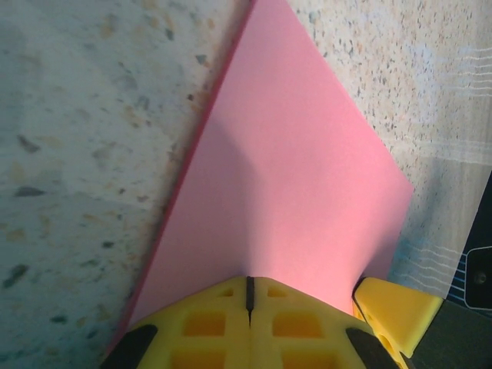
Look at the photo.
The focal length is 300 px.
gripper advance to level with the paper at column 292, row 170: 2.3 centimetres.
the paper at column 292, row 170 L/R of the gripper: Right.
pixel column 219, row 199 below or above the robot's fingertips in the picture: Above.
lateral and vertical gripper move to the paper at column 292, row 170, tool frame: Right: 1.4 centimetres, up: 3.2 centimetres.
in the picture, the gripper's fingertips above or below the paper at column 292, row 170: Below.
